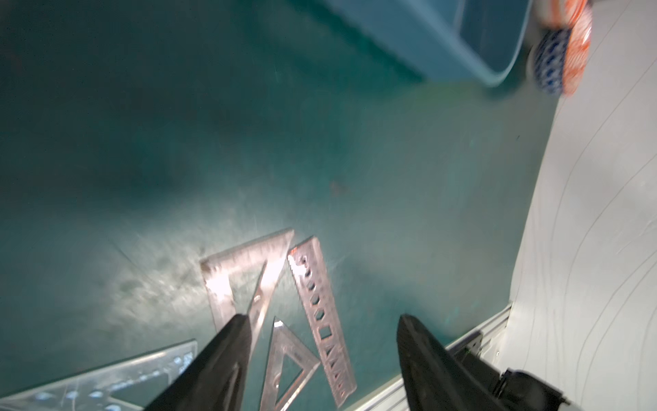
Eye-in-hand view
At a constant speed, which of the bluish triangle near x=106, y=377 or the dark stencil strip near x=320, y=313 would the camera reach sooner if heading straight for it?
The bluish triangle
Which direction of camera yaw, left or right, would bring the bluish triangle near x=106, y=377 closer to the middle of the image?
Left
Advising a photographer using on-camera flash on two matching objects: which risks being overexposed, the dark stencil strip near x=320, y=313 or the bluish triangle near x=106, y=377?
The bluish triangle
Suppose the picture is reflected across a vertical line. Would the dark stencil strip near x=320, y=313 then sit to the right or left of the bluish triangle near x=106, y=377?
Left
